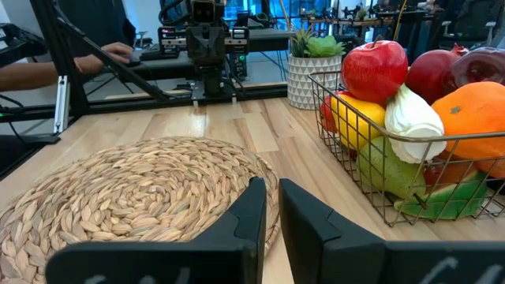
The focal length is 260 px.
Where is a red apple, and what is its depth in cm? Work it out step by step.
Location: (375, 65)
Edge pixels: (365, 100), (383, 40)
Apparent size = √((383 - 365)² + (100 - 40)²) = 63 px
Physical size ≈ 7.9 cm
Distance = focal length × physical size / apparent size = 260 × 7.9 / 63 = 32.6 cm
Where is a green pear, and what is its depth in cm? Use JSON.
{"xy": [400, 172], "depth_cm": 28.5}
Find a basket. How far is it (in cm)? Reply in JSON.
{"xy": [450, 192], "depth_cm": 27.8}
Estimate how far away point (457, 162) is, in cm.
24.0
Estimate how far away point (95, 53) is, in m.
0.63
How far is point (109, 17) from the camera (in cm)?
290.7
